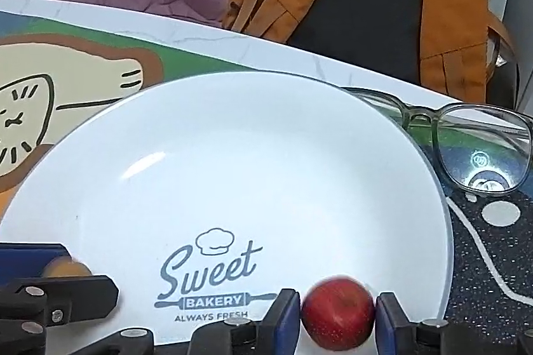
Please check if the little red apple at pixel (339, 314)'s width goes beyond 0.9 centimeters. Yes.
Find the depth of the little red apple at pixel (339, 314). It's 134 millimeters away.
